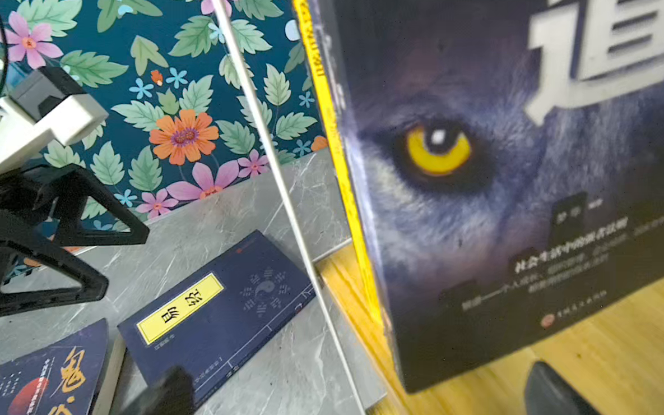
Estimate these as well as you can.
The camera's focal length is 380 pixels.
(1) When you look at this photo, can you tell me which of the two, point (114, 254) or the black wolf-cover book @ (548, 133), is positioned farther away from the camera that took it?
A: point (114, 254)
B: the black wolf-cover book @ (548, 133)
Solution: A
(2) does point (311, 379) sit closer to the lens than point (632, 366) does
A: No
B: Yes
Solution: A
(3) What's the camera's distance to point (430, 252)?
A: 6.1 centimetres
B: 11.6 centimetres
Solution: B
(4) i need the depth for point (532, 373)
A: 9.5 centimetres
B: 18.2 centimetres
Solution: A
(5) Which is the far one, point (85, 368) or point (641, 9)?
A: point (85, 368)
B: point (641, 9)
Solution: A
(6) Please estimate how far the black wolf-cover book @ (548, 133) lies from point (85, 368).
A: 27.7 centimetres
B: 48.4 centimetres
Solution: B
